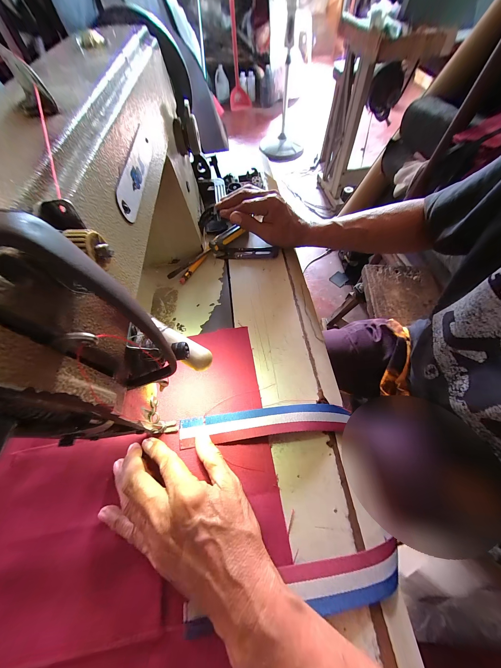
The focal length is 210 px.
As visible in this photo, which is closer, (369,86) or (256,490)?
(256,490)

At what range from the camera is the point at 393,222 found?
34.7 cm

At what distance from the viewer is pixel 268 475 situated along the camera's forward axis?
213 mm

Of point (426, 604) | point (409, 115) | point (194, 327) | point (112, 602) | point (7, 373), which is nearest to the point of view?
point (7, 373)

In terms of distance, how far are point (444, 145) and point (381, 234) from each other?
0.585 meters

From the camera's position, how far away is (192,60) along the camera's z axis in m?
0.907

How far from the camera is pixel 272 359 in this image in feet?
0.895

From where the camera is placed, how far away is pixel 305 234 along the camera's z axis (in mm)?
352

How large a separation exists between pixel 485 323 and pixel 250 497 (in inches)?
12.24

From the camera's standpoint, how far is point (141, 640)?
16.5cm

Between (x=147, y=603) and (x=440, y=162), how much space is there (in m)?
1.101

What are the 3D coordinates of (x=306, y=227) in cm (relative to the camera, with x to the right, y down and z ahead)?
(9.1, -17.2, 34.7)

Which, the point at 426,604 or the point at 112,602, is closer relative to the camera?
the point at 112,602

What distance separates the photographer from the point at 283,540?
19.0 cm

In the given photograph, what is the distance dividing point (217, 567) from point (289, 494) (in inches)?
3.30

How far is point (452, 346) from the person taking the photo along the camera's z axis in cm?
26.9

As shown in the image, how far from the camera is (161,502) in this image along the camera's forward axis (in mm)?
171

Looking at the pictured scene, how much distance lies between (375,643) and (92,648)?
216 mm

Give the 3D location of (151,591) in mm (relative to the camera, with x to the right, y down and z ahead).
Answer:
(-82, 213, 177)

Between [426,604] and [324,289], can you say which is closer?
[426,604]

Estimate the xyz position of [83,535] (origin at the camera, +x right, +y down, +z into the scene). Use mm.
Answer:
(-153, 185, 197)

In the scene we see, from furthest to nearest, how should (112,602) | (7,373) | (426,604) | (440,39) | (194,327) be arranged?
(440,39) > (426,604) > (194,327) > (112,602) > (7,373)

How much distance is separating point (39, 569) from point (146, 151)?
0.374 metres
